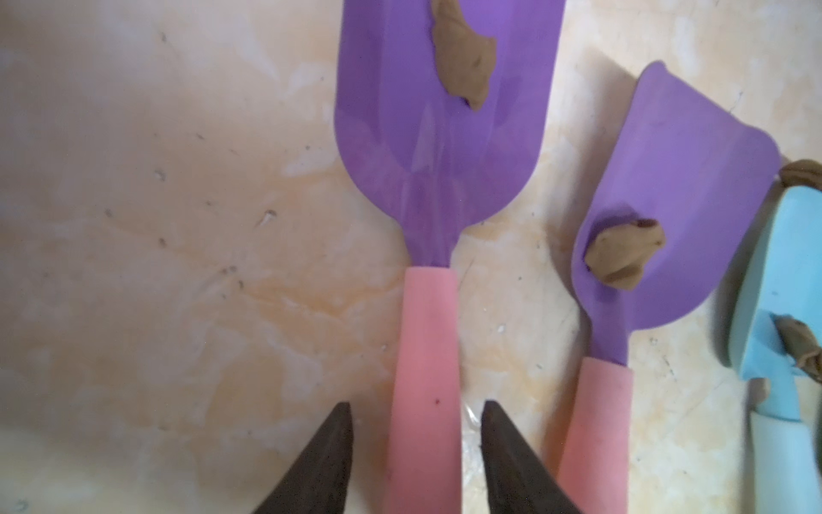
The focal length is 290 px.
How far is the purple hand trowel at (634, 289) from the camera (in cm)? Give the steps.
Physical size ≈ 13.7 cm
Opposite edges: (563, 451), (717, 105)
Size in pixels = √((717 − 563)² + (451 − 105)²) = 379 px
Distance from the camera = focal length × physical size ÷ size in pixels = 290 × 13.7 ÷ 379 = 10.5 cm
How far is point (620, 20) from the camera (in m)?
0.124
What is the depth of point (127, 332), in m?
0.085
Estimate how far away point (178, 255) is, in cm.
8.8
